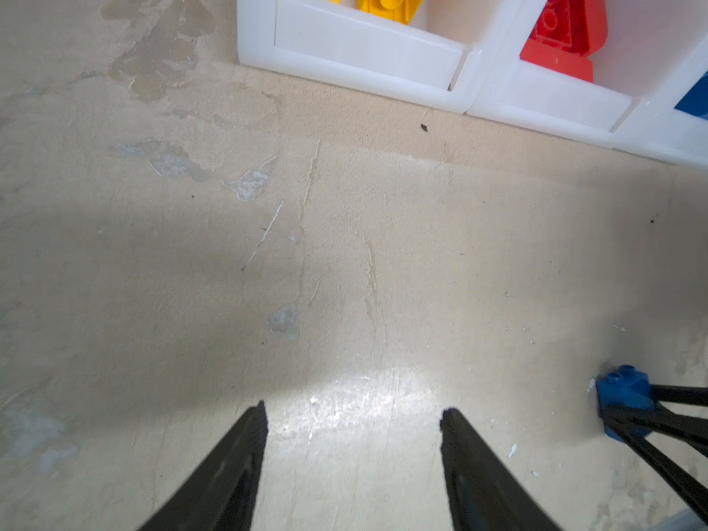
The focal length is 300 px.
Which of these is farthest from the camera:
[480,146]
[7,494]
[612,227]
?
[612,227]

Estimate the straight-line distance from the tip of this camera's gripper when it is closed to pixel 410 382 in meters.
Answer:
0.08

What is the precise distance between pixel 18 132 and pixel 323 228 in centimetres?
13.7

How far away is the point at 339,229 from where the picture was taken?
6.52 inches

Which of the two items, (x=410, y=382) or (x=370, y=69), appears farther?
(x=410, y=382)

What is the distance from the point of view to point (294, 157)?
161 mm

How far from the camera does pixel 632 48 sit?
177 mm

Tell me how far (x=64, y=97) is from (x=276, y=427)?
0.573ft

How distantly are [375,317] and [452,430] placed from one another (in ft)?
0.29

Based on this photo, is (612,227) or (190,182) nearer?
(190,182)

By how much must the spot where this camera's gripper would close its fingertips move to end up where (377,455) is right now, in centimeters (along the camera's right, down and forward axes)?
(1.1, 4.9, 6.9)

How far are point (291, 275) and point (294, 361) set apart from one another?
42 mm

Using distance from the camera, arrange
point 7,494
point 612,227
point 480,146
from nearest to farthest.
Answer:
point 7,494, point 480,146, point 612,227

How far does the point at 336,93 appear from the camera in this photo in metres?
0.17

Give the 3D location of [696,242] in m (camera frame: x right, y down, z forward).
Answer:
(0.297, -0.019, 0.252)

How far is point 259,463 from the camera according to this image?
92 millimetres

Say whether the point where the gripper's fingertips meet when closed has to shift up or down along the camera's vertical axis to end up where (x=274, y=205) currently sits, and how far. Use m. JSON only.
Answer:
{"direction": "up", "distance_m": 0.078}

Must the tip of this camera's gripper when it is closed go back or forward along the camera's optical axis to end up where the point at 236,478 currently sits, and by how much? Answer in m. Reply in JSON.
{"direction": "back", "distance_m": 0.021}

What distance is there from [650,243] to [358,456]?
0.896 feet

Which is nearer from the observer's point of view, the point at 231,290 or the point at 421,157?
the point at 231,290

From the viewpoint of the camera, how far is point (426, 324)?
178 millimetres

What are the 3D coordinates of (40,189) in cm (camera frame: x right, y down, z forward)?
(-13.6, -3.1, 13.0)

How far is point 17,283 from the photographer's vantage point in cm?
12.7

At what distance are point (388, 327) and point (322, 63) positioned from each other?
12.8 cm

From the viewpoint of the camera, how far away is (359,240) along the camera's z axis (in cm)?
16.9

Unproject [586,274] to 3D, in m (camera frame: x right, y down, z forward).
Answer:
(0.170, 0.006, 0.215)

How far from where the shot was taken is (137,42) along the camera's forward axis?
0.14 metres
